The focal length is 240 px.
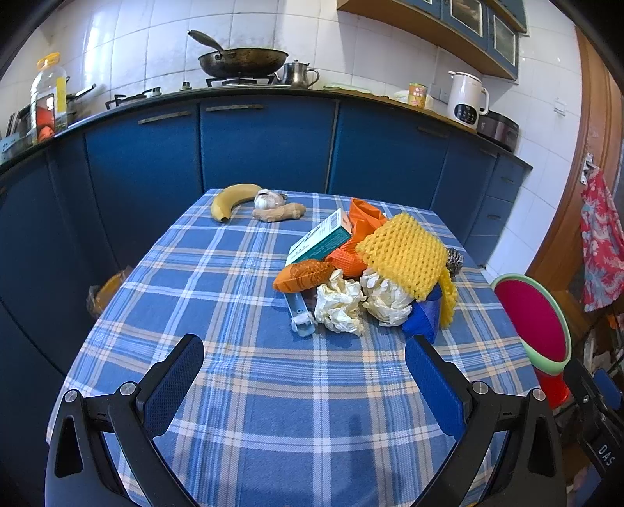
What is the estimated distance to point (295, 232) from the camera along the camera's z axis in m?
0.38

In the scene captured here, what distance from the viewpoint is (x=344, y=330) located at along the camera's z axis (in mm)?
213

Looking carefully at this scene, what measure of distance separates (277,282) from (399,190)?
0.73 m

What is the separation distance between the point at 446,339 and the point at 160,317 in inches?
12.68

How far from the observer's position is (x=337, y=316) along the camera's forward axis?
0.21 m

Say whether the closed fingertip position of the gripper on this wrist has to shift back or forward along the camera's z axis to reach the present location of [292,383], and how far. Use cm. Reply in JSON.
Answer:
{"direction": "forward", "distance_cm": 5.8}

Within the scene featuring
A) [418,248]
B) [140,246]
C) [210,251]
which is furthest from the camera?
[140,246]

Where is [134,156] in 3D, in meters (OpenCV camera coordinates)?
(-0.483, -0.308, 0.497)

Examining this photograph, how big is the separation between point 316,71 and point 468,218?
3.234 ft

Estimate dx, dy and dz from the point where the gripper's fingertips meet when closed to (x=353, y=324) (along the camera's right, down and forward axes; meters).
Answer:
(0.042, 0.017, 0.077)

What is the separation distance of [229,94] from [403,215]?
0.55 m

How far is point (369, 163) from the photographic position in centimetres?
70.3

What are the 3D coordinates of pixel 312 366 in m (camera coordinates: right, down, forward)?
(0.005, 0.090, 0.204)

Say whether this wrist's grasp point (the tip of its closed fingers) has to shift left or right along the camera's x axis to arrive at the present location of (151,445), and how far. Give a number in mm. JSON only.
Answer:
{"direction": "left", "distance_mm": 42}

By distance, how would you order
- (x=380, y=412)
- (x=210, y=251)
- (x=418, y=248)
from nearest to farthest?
1. (x=380, y=412)
2. (x=418, y=248)
3. (x=210, y=251)

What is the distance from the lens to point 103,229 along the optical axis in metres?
0.59

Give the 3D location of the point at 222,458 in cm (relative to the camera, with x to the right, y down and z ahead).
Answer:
(-6.3, 14.2, 12.9)

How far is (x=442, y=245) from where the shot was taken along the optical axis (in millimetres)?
230

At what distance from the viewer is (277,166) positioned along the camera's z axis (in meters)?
0.65

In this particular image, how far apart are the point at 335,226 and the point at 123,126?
65.3 centimetres

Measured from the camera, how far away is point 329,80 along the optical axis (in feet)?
2.94

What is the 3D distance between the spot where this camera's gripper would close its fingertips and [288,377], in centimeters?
8.9

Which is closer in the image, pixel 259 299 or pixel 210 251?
pixel 259 299

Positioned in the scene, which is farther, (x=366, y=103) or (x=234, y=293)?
(x=366, y=103)

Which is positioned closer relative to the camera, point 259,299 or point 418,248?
point 418,248

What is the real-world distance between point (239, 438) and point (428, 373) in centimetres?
14.7

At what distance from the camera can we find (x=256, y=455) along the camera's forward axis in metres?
0.14
